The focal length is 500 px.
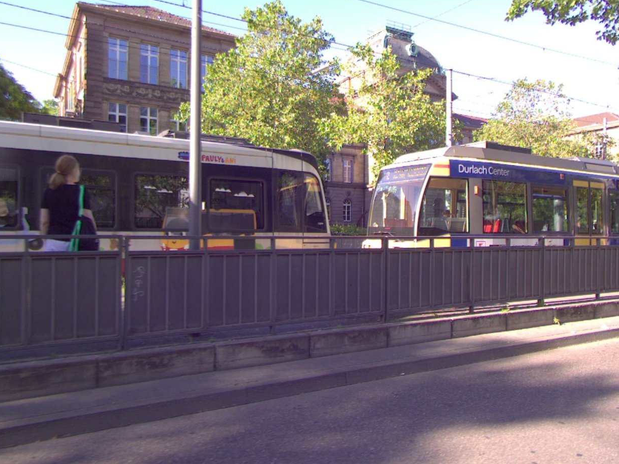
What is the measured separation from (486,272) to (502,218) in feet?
20.9

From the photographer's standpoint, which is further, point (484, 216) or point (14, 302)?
point (484, 216)

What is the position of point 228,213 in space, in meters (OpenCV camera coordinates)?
(-1.95, -0.43, 11.87)

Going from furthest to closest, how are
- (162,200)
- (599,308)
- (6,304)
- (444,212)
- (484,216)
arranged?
1. (444,212)
2. (484,216)
3. (162,200)
4. (599,308)
5. (6,304)

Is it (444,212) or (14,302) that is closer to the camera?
(14,302)

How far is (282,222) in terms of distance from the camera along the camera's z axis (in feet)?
41.5

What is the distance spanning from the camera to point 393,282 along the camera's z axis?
5.74 metres

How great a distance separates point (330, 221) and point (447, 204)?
3773mm

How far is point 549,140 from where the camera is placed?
39.8 m

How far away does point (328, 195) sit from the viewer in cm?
1372

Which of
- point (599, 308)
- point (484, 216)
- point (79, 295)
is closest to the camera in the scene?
point (79, 295)

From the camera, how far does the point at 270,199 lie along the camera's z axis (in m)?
12.7

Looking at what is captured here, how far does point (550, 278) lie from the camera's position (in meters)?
7.25

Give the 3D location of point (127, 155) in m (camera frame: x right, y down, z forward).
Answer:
(-3.93, -1.58, 10.70)

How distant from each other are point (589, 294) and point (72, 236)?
7671 mm

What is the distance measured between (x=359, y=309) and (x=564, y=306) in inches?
142

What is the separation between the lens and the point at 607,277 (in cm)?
806

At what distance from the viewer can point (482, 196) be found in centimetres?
1175

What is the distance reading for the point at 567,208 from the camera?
13744 millimetres

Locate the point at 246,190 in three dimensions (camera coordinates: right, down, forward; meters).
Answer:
(-1.87, -1.20, 14.69)

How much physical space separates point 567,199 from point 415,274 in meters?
9.80

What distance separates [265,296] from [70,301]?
1755mm
